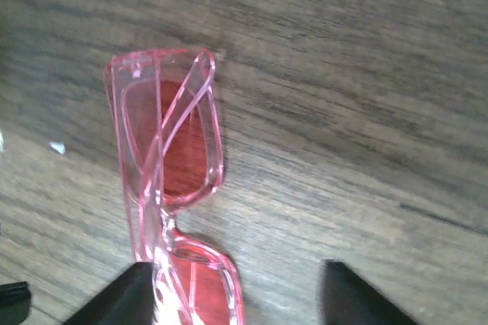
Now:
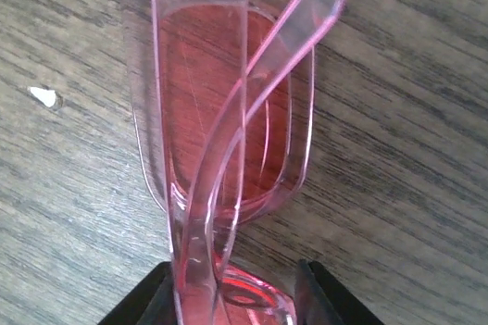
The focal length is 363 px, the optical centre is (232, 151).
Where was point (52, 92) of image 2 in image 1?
[62, 144]
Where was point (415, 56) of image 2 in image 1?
[251, 90]
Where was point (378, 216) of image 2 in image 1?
[255, 191]
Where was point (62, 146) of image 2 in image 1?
[72, 176]
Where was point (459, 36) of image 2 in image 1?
[272, 75]
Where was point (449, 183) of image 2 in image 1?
[291, 163]
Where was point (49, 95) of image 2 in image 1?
[61, 146]
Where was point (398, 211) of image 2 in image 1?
[266, 186]
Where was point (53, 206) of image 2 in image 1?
[71, 215]
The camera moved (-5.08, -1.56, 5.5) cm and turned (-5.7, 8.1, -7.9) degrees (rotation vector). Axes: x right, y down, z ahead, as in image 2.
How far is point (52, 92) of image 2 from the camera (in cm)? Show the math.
Match in image 1: (62, 144)
Lens distortion: small
Corrected for the turn = (62, 144) rotated by (5.7, -8.1, 7.9) degrees = (-2, 76)
Parallax in x = -2 - 52 = -54 px
Pixels from centre = -2 - 232 = -234 px
Depth = (focal length * move right - pixels from centre * move ahead) / parallax = (363 * (-5.08) - (-234) * 5.5) / (-54) = (-1844.04 - (-1287)) / (-54) = -557.04 / (-54) = 10.3 cm
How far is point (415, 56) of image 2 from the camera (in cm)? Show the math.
Match in image 1: (251, 90)
Lens distortion: small
Corrected for the turn = (251, 90) rotated by (5.7, -8.1, 7.9) degrees = (211, 52)
Parallax in x = 211 - 415 = -204 px
Pixels from centre = 211 - 232 = -21 px
Depth = (focal length * move right - pixels from centre * move ahead) / parallax = (363 * (-5.08) - (-21) * 5.5) / (-204) = (-1844.04 - (-115.5)) / (-204) = -1728.54 / (-204) = 8.5 cm
